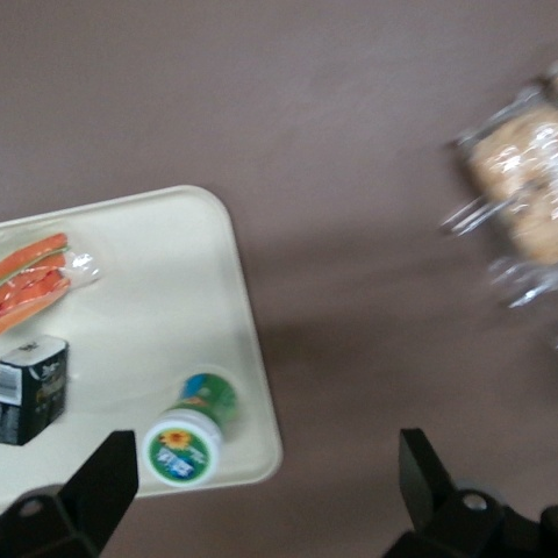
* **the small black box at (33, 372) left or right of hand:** Left.
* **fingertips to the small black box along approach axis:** 186 mm.
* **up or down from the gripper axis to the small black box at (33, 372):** Down.
